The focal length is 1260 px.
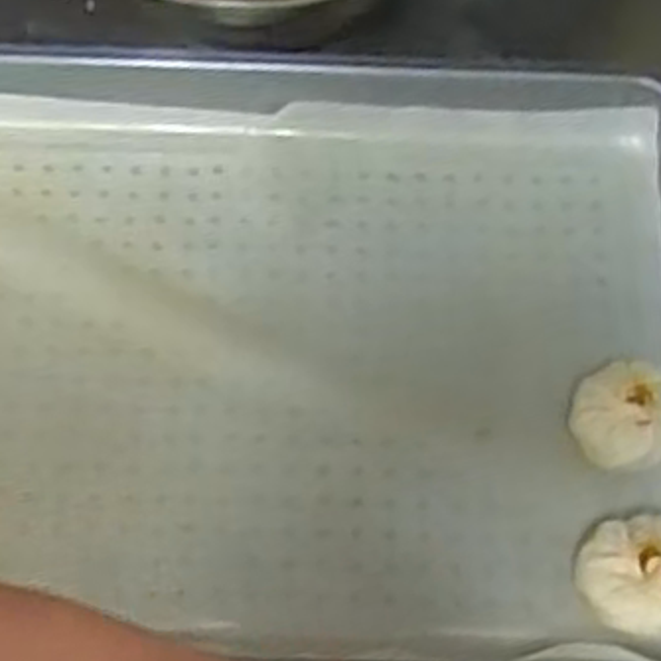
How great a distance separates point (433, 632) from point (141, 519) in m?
0.16

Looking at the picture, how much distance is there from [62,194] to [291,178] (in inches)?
5.52

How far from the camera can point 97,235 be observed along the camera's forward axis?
2.545 ft

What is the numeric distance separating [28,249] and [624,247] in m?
0.35

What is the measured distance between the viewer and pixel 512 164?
79.0 centimetres

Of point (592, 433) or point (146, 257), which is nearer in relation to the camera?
point (592, 433)

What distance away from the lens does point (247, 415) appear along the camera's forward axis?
0.70m

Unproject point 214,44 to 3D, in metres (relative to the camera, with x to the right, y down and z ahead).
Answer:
(-0.072, -0.175, 0.811)

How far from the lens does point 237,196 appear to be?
787 mm

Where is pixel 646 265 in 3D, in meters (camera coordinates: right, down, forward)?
(0.187, -0.037, 0.754)

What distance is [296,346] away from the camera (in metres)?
0.73

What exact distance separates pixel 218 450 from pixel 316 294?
122 mm

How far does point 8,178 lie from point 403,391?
28.1 centimetres

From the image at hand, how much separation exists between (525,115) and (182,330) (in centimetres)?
25.1

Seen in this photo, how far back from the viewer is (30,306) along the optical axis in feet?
2.44

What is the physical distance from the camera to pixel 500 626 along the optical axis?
0.63 metres

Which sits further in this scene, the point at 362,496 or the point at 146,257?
the point at 146,257

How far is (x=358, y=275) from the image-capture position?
767 millimetres

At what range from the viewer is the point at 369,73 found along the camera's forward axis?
0.80 meters

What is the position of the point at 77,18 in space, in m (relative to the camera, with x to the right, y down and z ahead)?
(-0.167, -0.204, 0.873)
